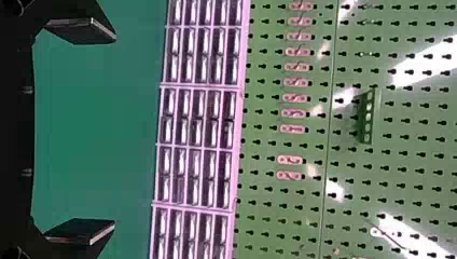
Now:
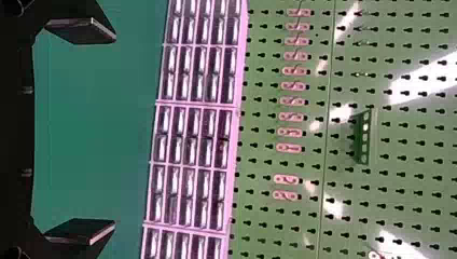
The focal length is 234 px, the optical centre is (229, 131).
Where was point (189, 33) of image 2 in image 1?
[191, 15]
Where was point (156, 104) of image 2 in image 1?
[161, 86]
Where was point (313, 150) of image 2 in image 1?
[316, 131]
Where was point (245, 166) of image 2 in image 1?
[249, 148]
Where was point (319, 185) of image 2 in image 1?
[322, 164]
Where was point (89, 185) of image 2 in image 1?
[101, 164]
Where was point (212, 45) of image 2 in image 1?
[216, 26]
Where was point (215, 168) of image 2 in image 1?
[220, 149]
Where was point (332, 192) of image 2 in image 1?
[335, 171]
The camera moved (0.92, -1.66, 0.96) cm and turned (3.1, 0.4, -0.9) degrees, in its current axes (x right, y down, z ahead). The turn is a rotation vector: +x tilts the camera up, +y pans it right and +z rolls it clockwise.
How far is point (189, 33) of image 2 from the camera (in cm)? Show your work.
Match in image 1: (191, 15)
Lens distortion: small
Without the rotation = (191, 15) rotated by (-3.1, -0.4, 0.9) degrees = (192, 30)
Disparity in x = 192 − 189 = 3 px, too small to triangulate
Depth by eye ≈ 64.1 cm
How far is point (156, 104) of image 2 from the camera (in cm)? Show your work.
Match in image 1: (161, 86)
Lens distortion: small
Without the rotation = (161, 86) rotated by (-3.1, -0.4, 0.9) degrees = (160, 98)
Disparity in y = 98 − 104 = -6 px, too small to triangulate
Depth by eye ≈ 64.2 cm
